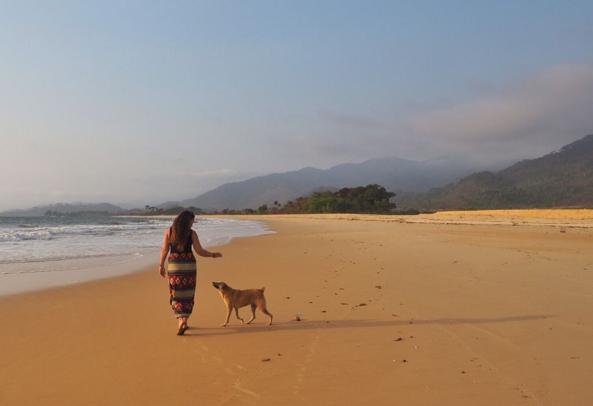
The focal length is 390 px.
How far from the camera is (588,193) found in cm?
6888

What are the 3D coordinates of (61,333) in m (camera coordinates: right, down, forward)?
(-3.00, 1.67, 4.95)

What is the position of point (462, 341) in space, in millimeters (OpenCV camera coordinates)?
(1932, 1615, 4512)

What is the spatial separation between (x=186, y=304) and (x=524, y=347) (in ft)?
13.4

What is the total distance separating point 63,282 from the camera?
325 inches

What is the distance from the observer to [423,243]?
14930mm

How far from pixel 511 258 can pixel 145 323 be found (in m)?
9.58

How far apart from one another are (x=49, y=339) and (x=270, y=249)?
35.5 feet

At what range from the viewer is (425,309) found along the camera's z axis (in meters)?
5.93

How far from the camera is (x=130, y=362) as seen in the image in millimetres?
4047

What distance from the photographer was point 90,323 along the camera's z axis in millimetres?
5383

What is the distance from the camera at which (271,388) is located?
11.3 ft

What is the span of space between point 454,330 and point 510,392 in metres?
1.66

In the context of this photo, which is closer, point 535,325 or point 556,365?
point 556,365

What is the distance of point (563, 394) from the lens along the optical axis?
10.6ft

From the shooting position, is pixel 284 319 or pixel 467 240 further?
pixel 467 240

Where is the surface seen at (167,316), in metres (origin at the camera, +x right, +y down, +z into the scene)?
(-1.94, 1.71, 5.82)

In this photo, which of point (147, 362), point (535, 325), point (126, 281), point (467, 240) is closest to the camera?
point (147, 362)

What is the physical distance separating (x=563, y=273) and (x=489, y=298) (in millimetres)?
3204

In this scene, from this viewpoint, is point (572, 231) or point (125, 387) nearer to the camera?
point (125, 387)

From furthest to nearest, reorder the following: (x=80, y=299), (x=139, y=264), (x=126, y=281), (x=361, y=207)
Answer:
(x=361, y=207)
(x=139, y=264)
(x=126, y=281)
(x=80, y=299)

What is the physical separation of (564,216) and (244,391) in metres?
34.0

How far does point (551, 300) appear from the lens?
20.5ft
